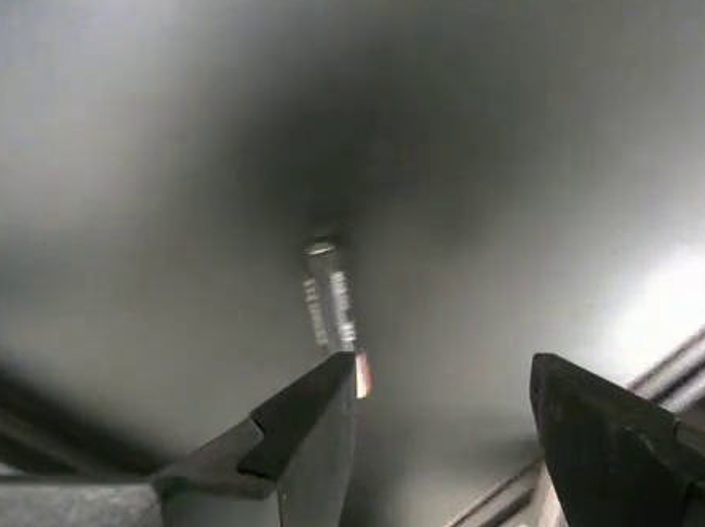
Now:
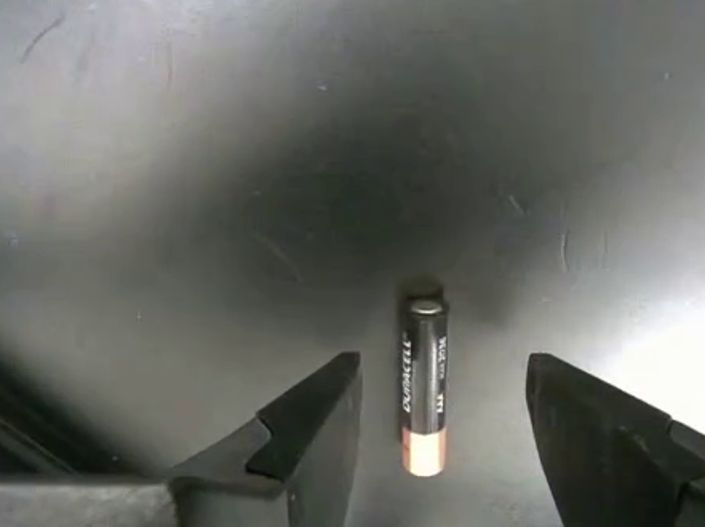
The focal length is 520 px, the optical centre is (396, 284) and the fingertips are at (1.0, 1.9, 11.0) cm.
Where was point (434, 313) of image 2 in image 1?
[327, 251]
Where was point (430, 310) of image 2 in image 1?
[322, 249]
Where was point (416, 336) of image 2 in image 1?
[314, 276]
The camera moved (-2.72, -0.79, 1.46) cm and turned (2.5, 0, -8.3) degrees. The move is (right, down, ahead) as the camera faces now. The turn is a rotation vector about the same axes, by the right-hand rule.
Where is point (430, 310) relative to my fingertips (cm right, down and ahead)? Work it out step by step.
Match in image 1: (322, 249)
Lens distortion: small
Corrected for the turn = (322, 249) rotated by (-2.5, 0, 8.3) degrees = (326, 261)
Disparity in x = 326 − 430 = -104 px
Pixels from centre = 326 − 396 = -70 px
Depth = (focal length × move right − pixels from centre × move ahead) ÷ disparity = (520 × (-2.72) − (-70) × 1.46) ÷ (-104) = (-1414.4 − (-102.2)) ÷ (-104) = -1312.2 ÷ (-104) = 12.6 cm
Right of the camera = (x − centre x) × depth ÷ focal length = (430 − 396) × 12.6 ÷ 520 = 0.8 cm
Down from the camera = (y − centre y) × depth ÷ focal length = (310 − 284) × 12.6 ÷ 520 = 0.6 cm
Offset = (right, down, depth) − fingertips = (0.8, 0.6, 12.6) − (1.0, 1.9, 11.0) = (-0.2, -1.3, 1.6) cm
If I closed now, would that point be between the fingertips? no
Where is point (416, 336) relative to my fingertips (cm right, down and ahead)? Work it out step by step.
Match in image 1: (314, 276)
Lens distortion: small
Corrected for the turn = (314, 276) rotated by (-2.5, 0, 8.3) degrees = (314, 287)
Disparity in x = 314 − 416 = -102 px
Pixels from centre = 314 − 396 = -82 px
Depth = (focal length × move right − pixels from centre × move ahead) ÷ disparity = (520 × (-2.72) − (-82) × 1.46) ÷ (-102) = (-1414.4 − (-119.72)) ÷ (-102) = -1294.68 ÷ (-102) = 12.7 cm
Right of the camera = (x − centre x) × depth ÷ focal length = (416 − 396) × 12.7 ÷ 520 = 0.5 cm
Down from the camera = (y − centre y) × depth ÷ focal length = (336 − 284) × 12.7 ÷ 520 = 1.3 cm
Offset = (right, down, depth) − fingertips = (0.5, 1.3, 12.7) − (1.0, 1.9, 11.0) = (-0.5, -0.6, 1.7) cm
If I closed now, would that point be between the fingertips? no
